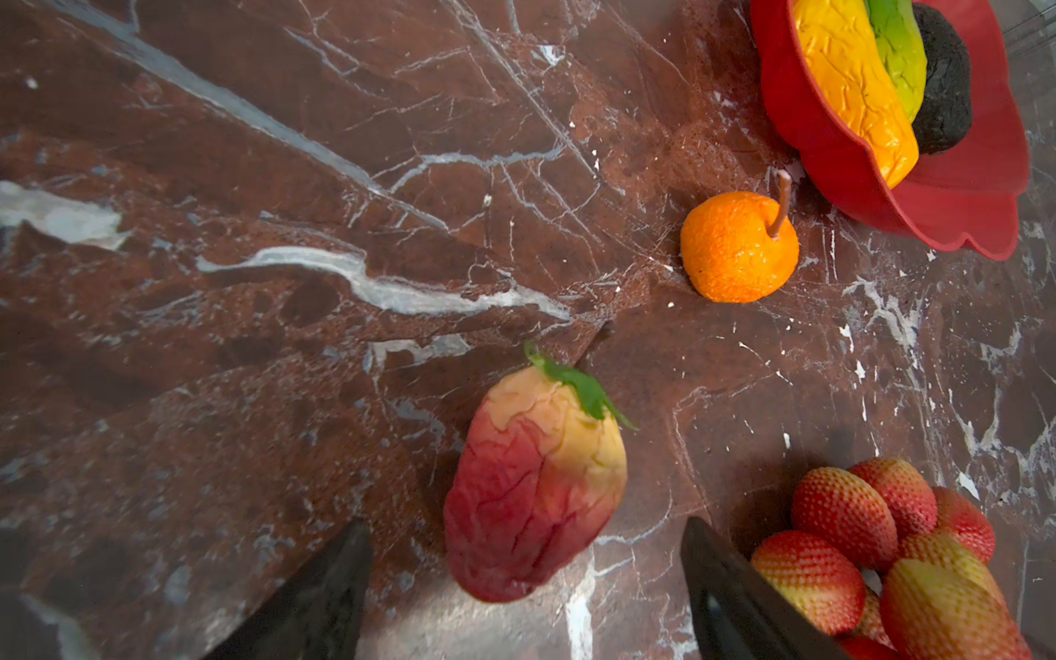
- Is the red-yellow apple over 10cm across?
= no
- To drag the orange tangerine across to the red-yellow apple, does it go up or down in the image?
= down
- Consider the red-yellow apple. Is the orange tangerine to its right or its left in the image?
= right
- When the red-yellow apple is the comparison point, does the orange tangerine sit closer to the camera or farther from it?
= farther
